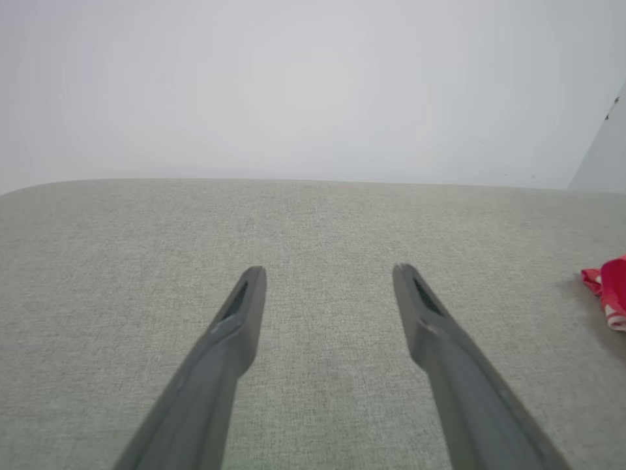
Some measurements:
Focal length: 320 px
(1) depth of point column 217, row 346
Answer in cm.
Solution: Looks like 7.2 cm.
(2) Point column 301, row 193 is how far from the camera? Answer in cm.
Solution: The camera is 38.4 cm from point column 301, row 193.
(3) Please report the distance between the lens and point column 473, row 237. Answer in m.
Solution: Its depth is about 0.314 m.
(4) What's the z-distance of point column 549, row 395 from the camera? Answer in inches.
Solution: Approximately 7.3 in.
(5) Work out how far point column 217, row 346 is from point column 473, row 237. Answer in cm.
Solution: ~30.5 cm
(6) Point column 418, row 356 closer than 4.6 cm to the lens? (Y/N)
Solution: N
